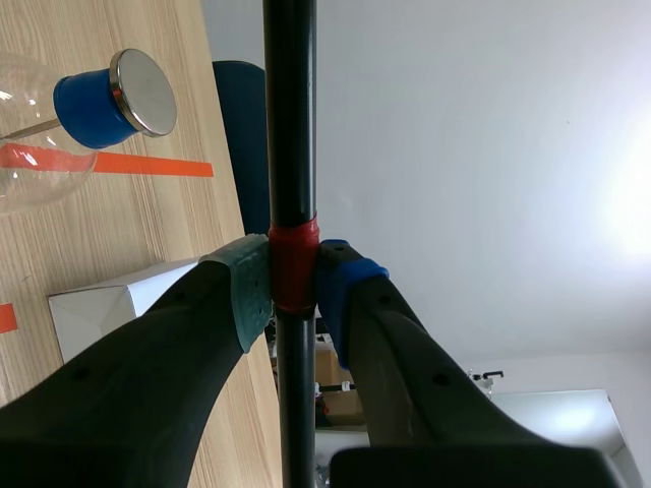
Operator: Tell me the distance from the viewpoint to the spot at <345, 423>. Use meters.
Robot: 2.48
Operator: Quick one: depth of the spot at <477, 167>? Use meters.
Robot: 1.44
Operator: Which is closer: the spot at <594, 111>, the spot at <7, 198>?
Robot: spot at <7, 198>
Operator: Compare the depth of the spot at <157, 74> and the spot at <330, 38>; which is closer to the camera?
Robot: spot at <157, 74>
Operator: Give me the direct distance from the spot at <594, 111> to the spot at <356, 113>. Use meters.
Robot: 0.79
Operator: Give the 3D distance separating the spot at <157, 74> and the spot at <345, 423>. Use meters.
Robot: 2.58
Operator: Depth to the spot at <356, 113>, please. Use meters.
Robot: 1.36
